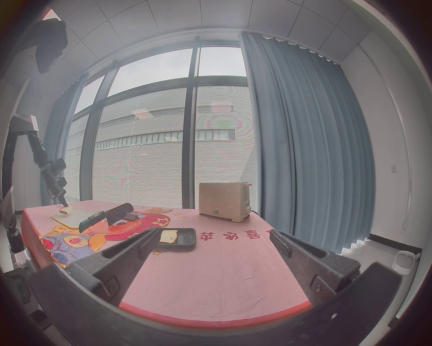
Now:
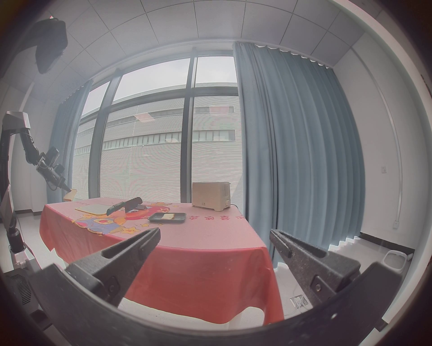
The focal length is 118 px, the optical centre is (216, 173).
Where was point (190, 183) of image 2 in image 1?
[193, 185]
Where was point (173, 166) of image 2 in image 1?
[174, 166]
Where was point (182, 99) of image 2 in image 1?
[184, 91]
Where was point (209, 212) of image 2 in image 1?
[226, 224]
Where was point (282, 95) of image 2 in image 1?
[294, 88]
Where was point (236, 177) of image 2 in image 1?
[247, 178]
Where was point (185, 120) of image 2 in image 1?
[188, 113]
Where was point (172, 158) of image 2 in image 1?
[173, 157]
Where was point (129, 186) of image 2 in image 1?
[124, 189]
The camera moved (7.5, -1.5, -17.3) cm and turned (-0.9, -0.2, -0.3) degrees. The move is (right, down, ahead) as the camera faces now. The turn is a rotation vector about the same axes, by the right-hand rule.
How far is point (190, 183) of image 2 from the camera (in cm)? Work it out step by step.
Match in image 1: (193, 185)
Lens distortion: small
Without the rotation = (193, 185) rotated by (0.9, 0.2, 0.3) degrees = (193, 183)
Parallax in x = 193 - 190 = 3 px, too small to triangulate
Estimated depth ~ 118.2 cm
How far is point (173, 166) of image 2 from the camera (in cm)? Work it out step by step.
Match in image 1: (174, 166)
Lens distortion: small
Without the rotation = (174, 166) rotated by (0.9, 0.2, 0.3) degrees = (174, 164)
Parallax in y = 164 - 166 = -2 px, too small to triangulate
Estimated depth ~ 125.1 cm
